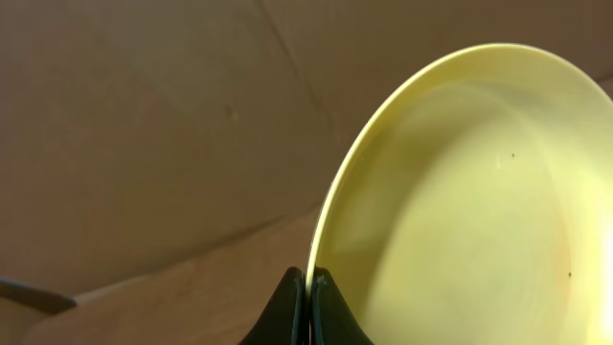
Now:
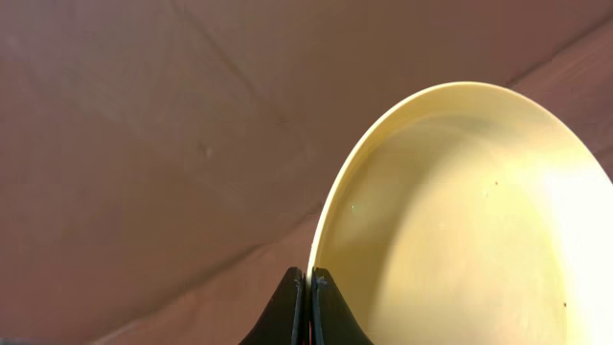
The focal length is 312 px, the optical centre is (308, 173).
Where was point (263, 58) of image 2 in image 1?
[309, 28]
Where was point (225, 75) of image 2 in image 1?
[266, 39]
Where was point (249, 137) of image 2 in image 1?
[278, 110]
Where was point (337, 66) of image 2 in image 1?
[384, 48]
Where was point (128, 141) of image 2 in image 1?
[153, 95]
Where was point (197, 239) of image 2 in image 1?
[206, 207]
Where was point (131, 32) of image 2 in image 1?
out of view
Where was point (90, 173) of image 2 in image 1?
[108, 123]
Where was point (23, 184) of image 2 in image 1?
[39, 124]
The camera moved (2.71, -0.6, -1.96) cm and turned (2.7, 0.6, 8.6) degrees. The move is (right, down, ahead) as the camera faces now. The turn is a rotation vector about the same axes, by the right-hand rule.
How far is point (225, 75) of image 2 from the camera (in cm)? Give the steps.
Same point in image 1: (266, 39)
Lens distortion: small
Without the rotation = (266, 39) rotated by (-2.7, -0.6, -8.6) degrees = (245, 64)
Disparity in x = 245 - 225 = 20 px
Pixels from centre = 245 - 308 = -63 px
Depth = (focal length · move right - pixels from centre · move ahead) / disparity = (312 · 2.71 - (-63) · (-1.96)) / 20 = (845.52 - 123.48) / 20 = 722.04 / 20 = 36.1 cm
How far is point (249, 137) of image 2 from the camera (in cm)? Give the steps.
Same point in image 1: (278, 110)
Lens distortion: small
Without the rotation = (278, 110) rotated by (-2.7, -0.6, -8.6) degrees = (267, 130)
Disparity in x = 267 - 249 = 18 px
Pixels from centre = 267 - 308 = -41 px
Depth = (focal length · move right - pixels from centre · move ahead) / disparity = (312 · 2.71 - (-41) · (-1.96)) / 18 = (845.52 - 80.36) / 18 = 765.16 / 18 = 42.5 cm
